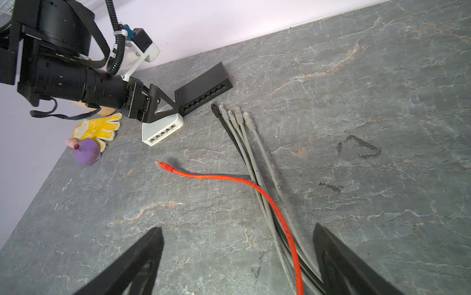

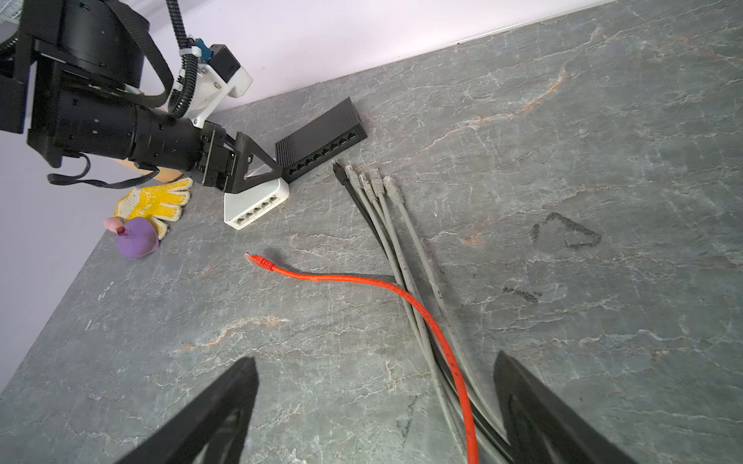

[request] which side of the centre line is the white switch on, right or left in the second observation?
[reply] left
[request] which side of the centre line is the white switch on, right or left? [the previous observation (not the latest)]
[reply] left
